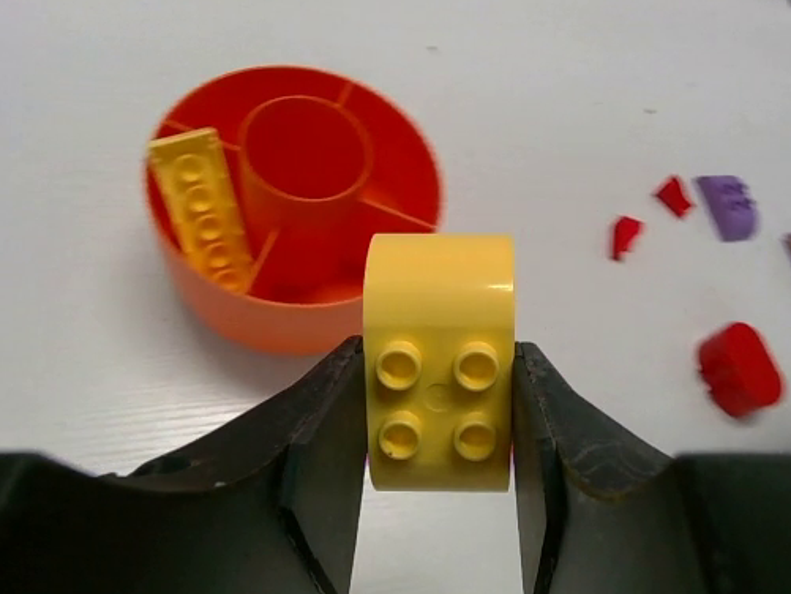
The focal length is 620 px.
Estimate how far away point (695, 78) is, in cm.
61.2
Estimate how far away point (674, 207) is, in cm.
51.7
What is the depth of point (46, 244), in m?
0.356
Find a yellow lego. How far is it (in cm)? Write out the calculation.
Location: (439, 291)
Endpoints: (438, 236), (438, 488)
Span in pixels = 488 - 236 = 252 px
Physical span ≈ 5.8 cm
Depth = focal length × physical span / span in pixels = 620 × 5.8 / 252 = 14.3 cm
